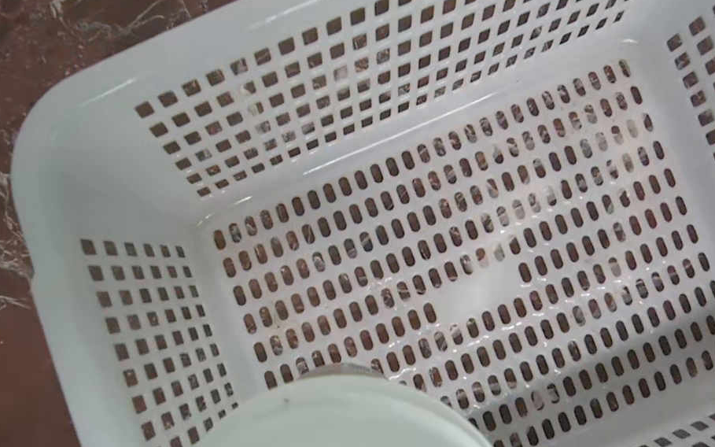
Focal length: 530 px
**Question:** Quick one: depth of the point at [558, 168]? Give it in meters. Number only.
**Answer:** 0.309

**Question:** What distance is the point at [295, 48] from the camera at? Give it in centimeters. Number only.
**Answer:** 22.6

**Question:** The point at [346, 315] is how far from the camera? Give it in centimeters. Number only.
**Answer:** 28.8

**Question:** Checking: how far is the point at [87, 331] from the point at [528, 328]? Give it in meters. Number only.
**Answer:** 0.222

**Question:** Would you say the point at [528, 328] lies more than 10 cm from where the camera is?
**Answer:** Yes.

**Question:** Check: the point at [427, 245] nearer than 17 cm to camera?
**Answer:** No.

